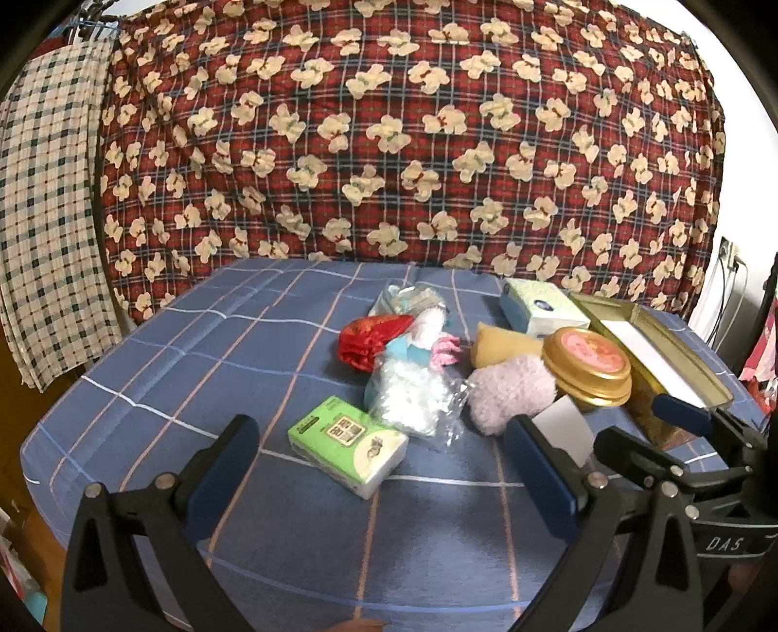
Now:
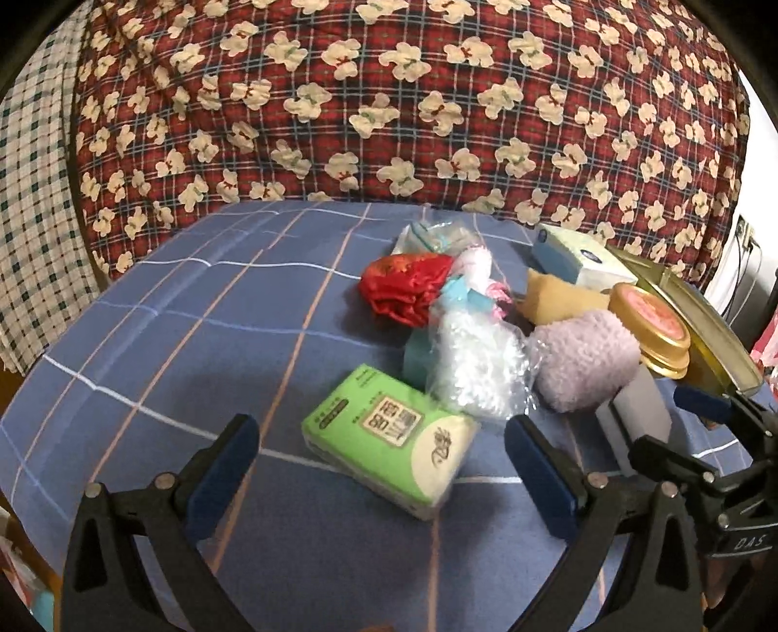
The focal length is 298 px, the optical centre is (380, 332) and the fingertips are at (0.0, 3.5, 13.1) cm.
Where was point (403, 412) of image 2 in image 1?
[353, 426]
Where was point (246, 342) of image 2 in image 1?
[254, 380]
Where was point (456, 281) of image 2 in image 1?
[399, 339]
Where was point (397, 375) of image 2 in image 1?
[357, 404]
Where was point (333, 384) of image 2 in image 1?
[312, 408]
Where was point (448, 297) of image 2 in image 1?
[390, 350]
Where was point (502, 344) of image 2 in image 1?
[428, 383]
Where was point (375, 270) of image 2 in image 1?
[349, 330]
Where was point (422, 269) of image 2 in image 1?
[381, 329]
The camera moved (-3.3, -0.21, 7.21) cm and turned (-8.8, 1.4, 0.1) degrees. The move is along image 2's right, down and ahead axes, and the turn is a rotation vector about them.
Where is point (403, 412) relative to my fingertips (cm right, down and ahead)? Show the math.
In image 1: (353, 426)
Lens distortion: small
Corrected for the turn = (353, 426) rotated by (8.8, -1.4, -0.1) degrees = (347, 378)
Disparity in x = 347 - 403 = -56 px
Pixels from centre = 347 - 380 = -33 px
Depth = (focal length · move right - pixels from centre · move ahead) / disparity = (298 · (-3.3) - (-33) · 7.21) / (-56) = (-983.4 - (-237.93)) / (-56) = -745.47 / (-56) = 13.3 cm
Right of the camera = (x - centre x) · depth / focal length = (403 - 380) · 13.3 / 298 = 1.0 cm
Down from the camera = (y - centre y) · depth / focal length = (412 - 332) · 13.3 / 298 = 3.6 cm
Offset = (right, down, depth) - fingertips = (1.0, 3.6, 13.3) - (0.0, 3.5, 13.1) = (1.0, 0.1, 0.2) cm
Would the fingertips close on that exact spot? yes
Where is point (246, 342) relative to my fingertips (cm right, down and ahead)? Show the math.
In image 1: (254, 380)
Lens distortion: small
Corrected for the turn = (254, 380) rotated by (8.8, -1.4, -0.1) degrees = (247, 334)
Disparity in y = 334 - 342 = -8 px, too small to triangulate
Depth ≈ 19.1 cm
Right of the camera ≈ -9.3 cm
Down from the camera ≈ 0.7 cm
Offset = (right, down, depth) - fingertips = (-9.3, 0.7, 19.1) - (0.0, 3.5, 13.1) = (-9.3, -2.8, 6.0) cm
Would the fingertips close on that exact spot? no
